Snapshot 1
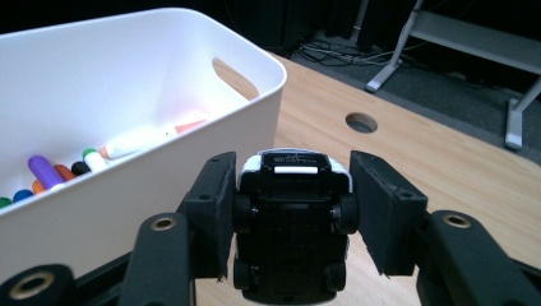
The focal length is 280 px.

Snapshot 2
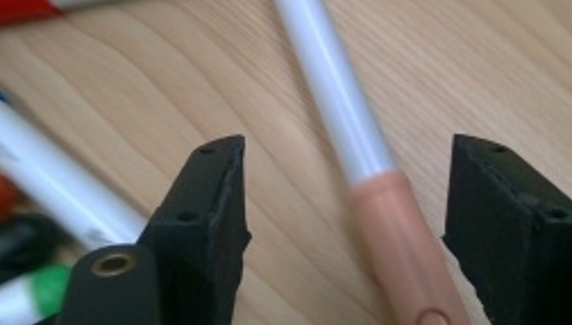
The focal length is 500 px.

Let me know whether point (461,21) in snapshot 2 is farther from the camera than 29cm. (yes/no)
No
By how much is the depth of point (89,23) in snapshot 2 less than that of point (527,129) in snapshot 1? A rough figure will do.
141cm
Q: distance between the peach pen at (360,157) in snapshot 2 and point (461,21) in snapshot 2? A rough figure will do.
~7cm
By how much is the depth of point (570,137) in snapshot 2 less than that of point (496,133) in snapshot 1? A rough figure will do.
137cm
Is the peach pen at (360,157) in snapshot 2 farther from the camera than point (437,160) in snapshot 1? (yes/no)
No
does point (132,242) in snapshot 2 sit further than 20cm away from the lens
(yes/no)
No
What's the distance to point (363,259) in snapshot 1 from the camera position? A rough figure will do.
~27cm
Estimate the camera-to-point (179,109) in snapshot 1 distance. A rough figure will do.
~36cm
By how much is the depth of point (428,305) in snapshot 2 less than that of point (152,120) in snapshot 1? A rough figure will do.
23cm
